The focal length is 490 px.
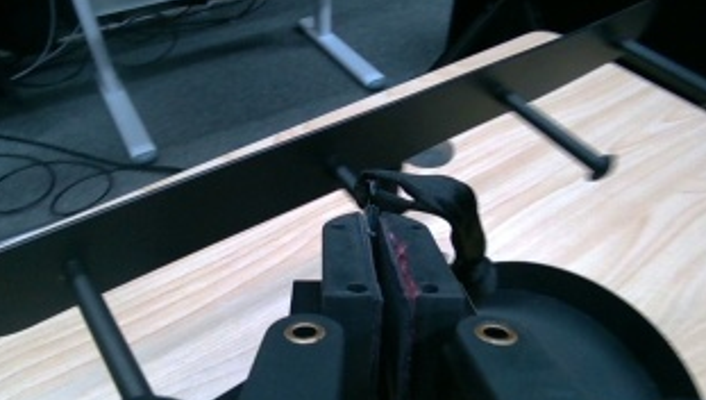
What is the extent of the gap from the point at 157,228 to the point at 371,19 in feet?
6.335

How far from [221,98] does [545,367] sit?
1545mm

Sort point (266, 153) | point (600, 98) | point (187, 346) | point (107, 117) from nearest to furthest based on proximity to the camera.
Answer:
point (266, 153), point (187, 346), point (600, 98), point (107, 117)

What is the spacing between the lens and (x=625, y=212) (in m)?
0.382

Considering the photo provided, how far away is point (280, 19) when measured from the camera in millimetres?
1860

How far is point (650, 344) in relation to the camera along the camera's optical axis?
28.3cm

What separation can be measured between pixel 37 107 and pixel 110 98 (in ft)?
0.803

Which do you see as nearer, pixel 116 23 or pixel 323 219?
pixel 323 219

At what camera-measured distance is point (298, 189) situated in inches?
5.02

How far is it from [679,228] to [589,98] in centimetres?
16.0

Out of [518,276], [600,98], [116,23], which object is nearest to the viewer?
[518,276]

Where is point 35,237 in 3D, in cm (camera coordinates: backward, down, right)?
(-9.1, 0.7, -6.1)

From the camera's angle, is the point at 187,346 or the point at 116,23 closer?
the point at 187,346

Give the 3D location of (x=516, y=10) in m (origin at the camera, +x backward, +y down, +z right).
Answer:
(-1.251, -0.460, 0.395)

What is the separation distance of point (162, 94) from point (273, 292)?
1371 mm

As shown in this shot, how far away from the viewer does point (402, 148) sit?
14.8 cm

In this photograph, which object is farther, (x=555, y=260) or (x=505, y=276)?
(x=555, y=260)

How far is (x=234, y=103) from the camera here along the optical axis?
59.12 inches

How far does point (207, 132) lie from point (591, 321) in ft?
4.109

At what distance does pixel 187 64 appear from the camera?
1633 mm

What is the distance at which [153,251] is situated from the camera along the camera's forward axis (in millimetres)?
111

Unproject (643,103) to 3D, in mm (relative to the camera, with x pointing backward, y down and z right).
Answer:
(-481, -89, 270)

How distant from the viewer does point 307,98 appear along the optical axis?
5.022ft
